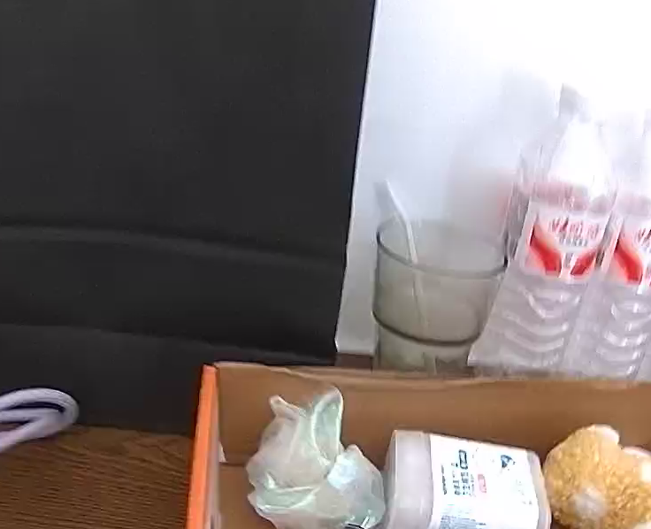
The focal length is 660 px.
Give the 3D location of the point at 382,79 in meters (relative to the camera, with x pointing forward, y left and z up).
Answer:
(0.416, -0.036, 0.121)

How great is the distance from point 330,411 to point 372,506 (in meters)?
0.052

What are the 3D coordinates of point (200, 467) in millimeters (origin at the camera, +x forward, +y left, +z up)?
(270, 54, -86)

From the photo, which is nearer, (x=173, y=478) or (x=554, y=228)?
(x=173, y=478)

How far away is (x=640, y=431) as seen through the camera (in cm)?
37.7

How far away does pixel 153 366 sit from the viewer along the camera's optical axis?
1.227 feet

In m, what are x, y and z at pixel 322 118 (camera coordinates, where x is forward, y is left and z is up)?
(0.310, 0.001, 0.070)

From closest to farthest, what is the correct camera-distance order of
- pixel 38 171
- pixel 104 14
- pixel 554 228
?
1. pixel 104 14
2. pixel 38 171
3. pixel 554 228

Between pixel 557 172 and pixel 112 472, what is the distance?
0.322 m

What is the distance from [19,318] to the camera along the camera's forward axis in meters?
0.364

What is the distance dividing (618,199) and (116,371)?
0.333 meters

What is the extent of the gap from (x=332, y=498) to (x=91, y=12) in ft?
0.874

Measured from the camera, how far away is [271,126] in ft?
1.030

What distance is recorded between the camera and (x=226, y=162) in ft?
1.063

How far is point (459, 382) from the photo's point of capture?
14.17 inches

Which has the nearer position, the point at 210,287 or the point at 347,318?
the point at 210,287

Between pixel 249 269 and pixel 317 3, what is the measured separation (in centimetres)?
14.1

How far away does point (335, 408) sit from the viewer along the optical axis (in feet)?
1.071

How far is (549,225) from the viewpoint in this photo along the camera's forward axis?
39.7 centimetres

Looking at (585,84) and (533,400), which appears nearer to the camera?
(533,400)

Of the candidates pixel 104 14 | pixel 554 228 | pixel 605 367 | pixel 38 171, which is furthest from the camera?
pixel 605 367

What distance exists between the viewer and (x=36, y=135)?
1.050ft

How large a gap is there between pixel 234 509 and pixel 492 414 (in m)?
0.156
